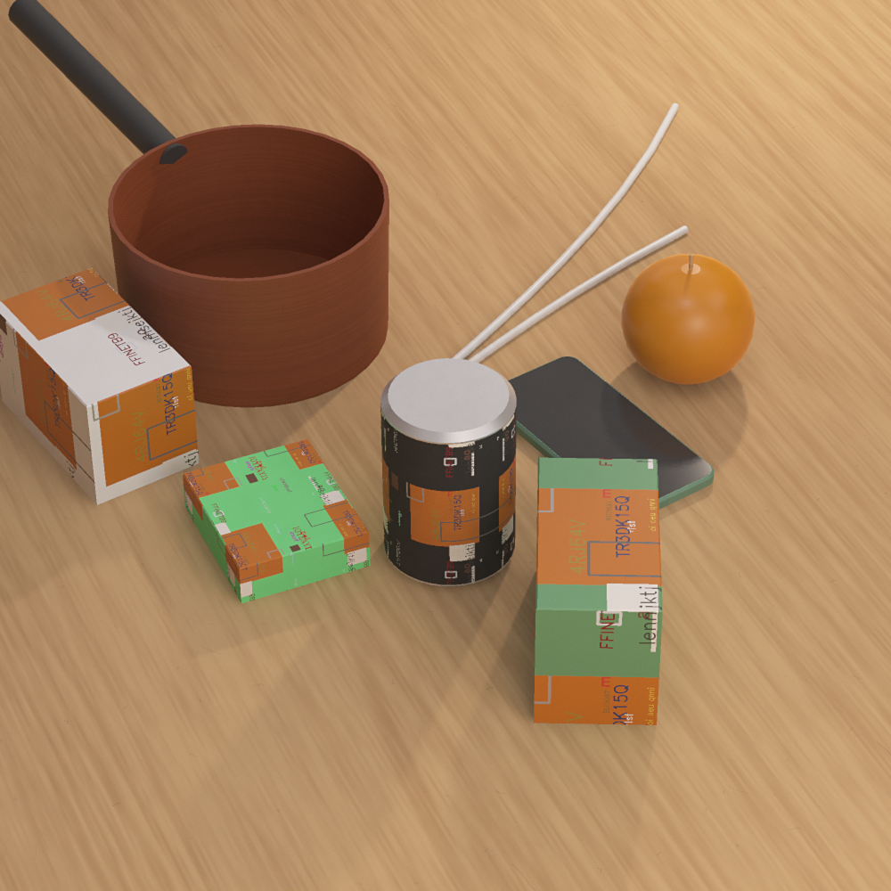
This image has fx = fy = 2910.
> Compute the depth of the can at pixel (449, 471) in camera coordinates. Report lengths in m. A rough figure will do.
About 1.6 metres.
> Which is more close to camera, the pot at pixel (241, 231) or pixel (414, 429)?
Pixel (414, 429).
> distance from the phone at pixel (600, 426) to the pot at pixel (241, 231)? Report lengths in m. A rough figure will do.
About 0.3 metres.
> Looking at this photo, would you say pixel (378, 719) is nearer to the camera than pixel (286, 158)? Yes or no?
Yes.
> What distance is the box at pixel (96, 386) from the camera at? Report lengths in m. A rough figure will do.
About 1.6 metres.
